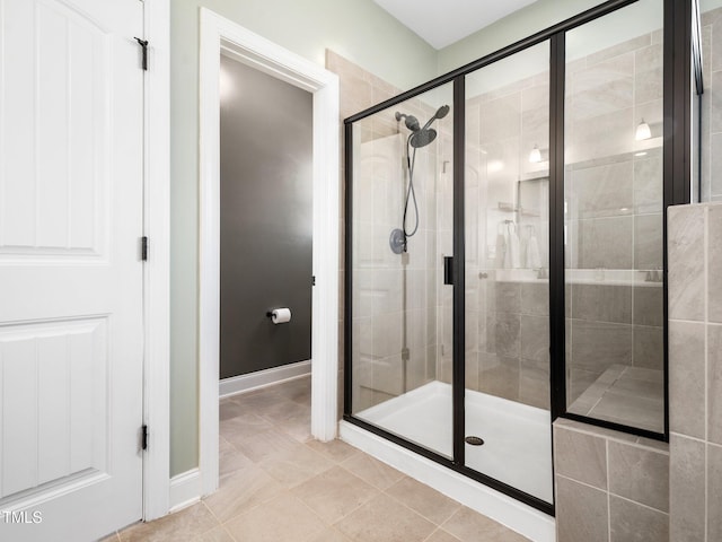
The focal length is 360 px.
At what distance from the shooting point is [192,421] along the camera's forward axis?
1.57 metres

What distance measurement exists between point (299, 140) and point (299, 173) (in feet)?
0.97

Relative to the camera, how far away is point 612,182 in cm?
128

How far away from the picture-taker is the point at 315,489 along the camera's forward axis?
164 centimetres

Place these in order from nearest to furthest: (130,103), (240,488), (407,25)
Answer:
1. (130,103)
2. (240,488)
3. (407,25)

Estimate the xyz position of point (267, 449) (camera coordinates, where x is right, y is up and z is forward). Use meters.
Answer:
(-0.52, -1.00, 2.00)

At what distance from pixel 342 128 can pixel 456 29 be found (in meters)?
1.38

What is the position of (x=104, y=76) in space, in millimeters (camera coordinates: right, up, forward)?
(-932, 707, 1305)

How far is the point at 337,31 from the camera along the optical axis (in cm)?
214

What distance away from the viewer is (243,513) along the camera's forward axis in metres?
1.49

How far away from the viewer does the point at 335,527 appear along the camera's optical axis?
1403 millimetres

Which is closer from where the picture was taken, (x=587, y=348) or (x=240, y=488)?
(x=587, y=348)

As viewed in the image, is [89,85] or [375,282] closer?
[89,85]

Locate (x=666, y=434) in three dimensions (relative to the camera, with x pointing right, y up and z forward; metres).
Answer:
(0.91, -0.49, 1.07)

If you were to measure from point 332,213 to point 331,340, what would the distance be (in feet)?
2.40

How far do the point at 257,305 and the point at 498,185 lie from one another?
2.08m

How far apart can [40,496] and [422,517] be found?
54.2 inches

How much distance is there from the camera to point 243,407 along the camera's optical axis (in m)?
2.62

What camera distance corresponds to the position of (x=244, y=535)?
136 centimetres

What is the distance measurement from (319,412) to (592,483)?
138 centimetres

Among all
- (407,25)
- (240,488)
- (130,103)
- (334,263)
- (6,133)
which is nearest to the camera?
(6,133)

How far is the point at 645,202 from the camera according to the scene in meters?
1.20

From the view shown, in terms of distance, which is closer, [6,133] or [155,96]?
[6,133]
